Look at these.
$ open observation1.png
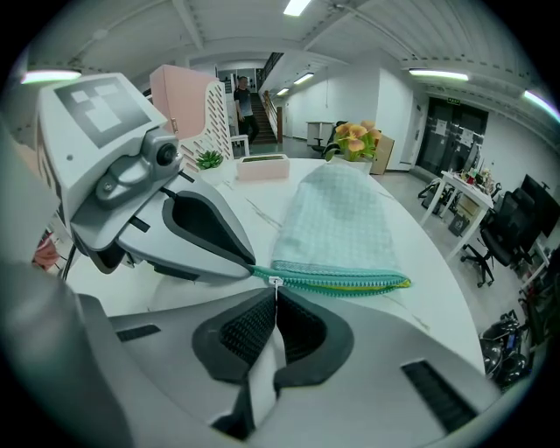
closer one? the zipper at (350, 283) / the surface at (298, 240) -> The zipper at (350, 283)
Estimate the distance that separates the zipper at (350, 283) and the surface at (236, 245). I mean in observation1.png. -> 10.2 cm
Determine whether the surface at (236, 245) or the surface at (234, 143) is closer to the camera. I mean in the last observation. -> The surface at (236, 245)
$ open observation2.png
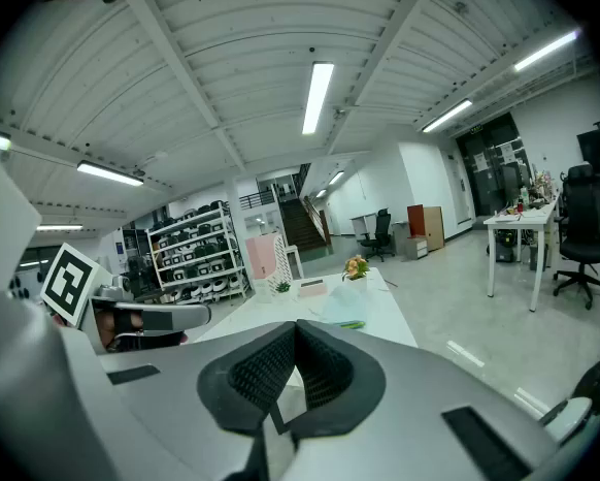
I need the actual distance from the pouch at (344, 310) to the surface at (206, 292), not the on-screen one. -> 339.6 cm
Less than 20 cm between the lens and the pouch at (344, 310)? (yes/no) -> No
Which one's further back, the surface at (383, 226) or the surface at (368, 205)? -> The surface at (368, 205)
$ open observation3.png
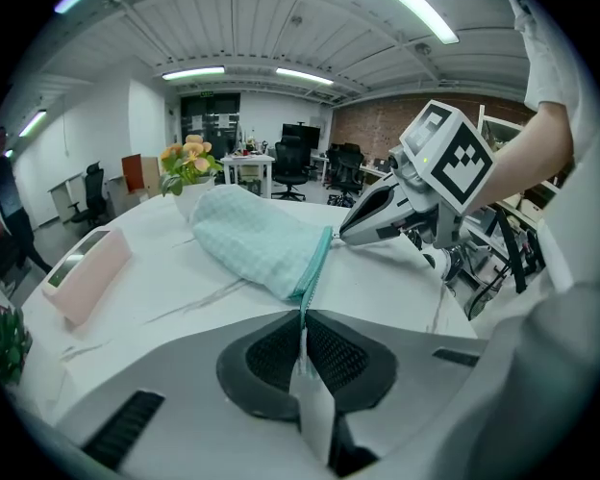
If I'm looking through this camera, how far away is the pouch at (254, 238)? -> 16.9 cm
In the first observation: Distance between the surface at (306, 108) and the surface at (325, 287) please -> 521.3 cm
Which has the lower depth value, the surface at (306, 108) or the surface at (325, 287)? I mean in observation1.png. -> The surface at (325, 287)
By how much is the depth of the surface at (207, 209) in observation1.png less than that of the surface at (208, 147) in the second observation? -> 221.1 cm
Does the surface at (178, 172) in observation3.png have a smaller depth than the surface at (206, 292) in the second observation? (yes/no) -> Yes
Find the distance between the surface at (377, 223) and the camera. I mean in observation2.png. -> 340.2 cm
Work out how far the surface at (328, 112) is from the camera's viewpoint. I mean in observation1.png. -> 293.0 cm
